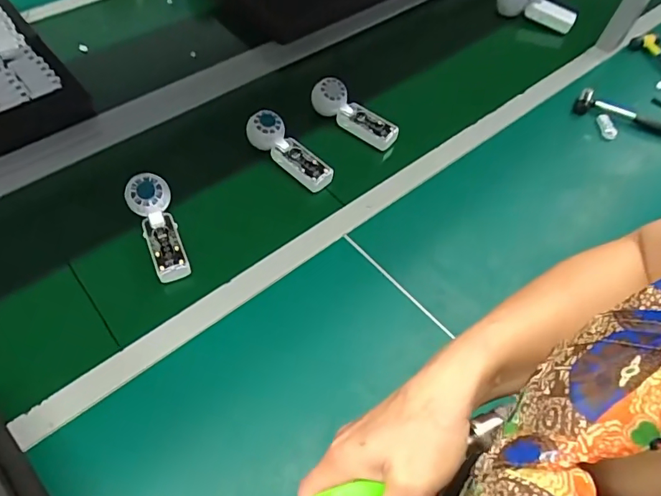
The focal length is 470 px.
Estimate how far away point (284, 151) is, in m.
0.759
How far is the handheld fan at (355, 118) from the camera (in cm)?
83.4
